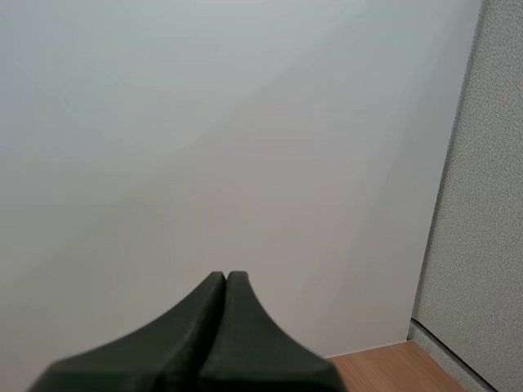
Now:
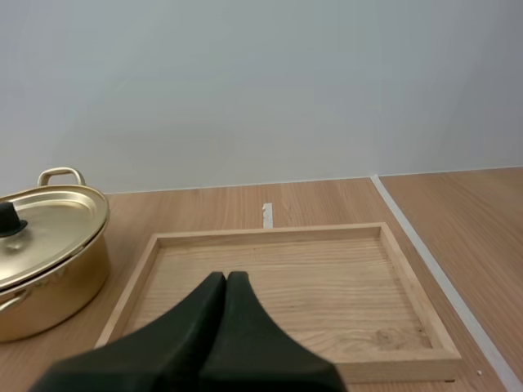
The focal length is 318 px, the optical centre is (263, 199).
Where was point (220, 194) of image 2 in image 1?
out of view
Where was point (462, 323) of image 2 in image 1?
out of view
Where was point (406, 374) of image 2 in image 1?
out of view
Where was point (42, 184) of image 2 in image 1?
out of view
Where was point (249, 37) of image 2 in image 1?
[144, 263]
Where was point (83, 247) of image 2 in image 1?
out of view
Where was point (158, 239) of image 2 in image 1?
out of view
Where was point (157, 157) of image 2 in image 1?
[29, 374]
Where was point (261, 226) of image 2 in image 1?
out of view
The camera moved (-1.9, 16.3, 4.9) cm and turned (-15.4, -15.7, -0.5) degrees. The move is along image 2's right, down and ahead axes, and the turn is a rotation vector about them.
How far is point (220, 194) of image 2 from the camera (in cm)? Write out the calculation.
Match in image 1: out of view, so can't triangulate
Depth by eye ~ 47.6 cm
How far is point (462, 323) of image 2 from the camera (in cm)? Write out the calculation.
Match in image 1: out of view, so can't triangulate
Depth by eye ~ 25.8 cm
